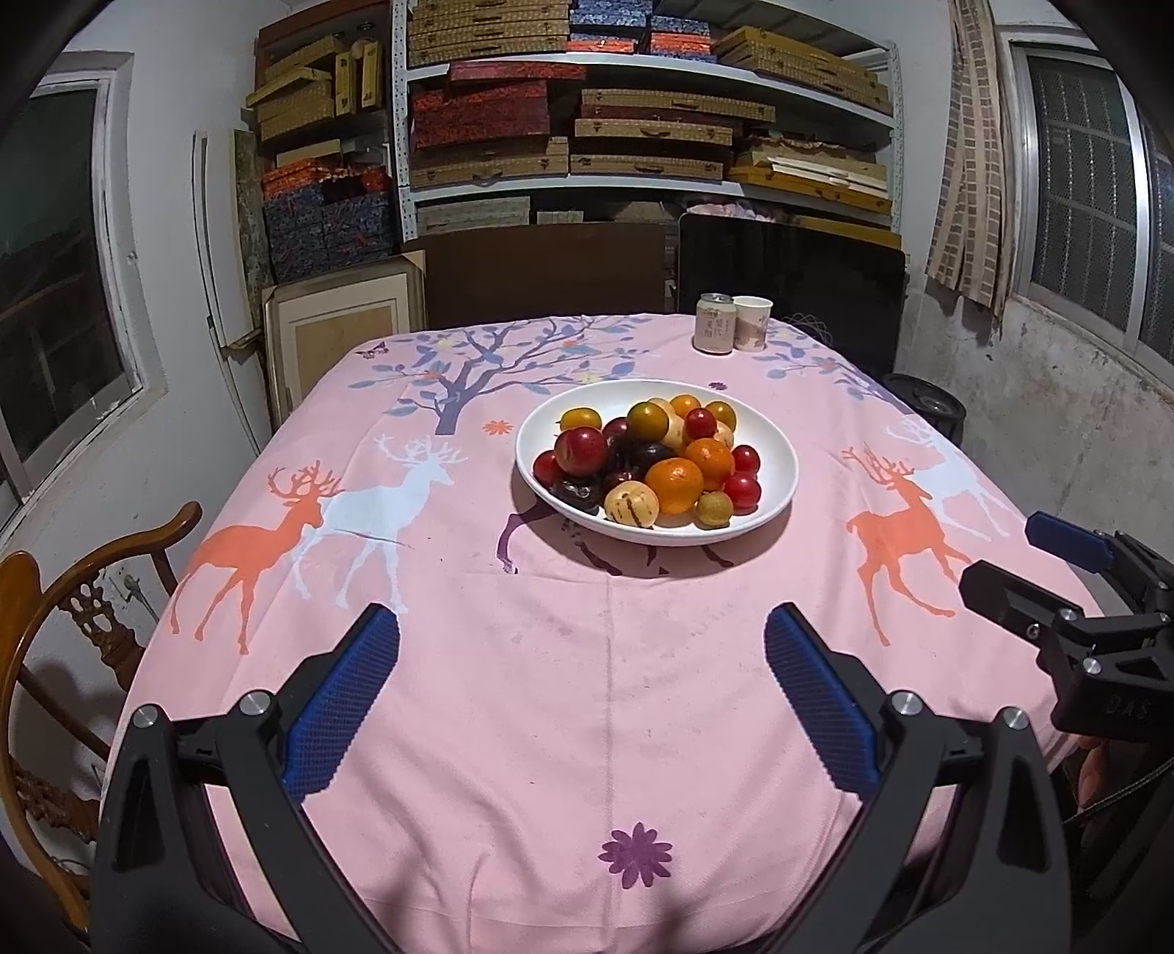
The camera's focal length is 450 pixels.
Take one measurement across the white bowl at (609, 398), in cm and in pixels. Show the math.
True span ≈ 24.8 cm
Opposite edges: (515, 447), (797, 478)
Span in the image = √((797 − 515)² + (478 − 447)²) = 284 px
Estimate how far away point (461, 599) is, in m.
0.297
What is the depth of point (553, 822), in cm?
17.3
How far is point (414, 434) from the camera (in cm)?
47.9
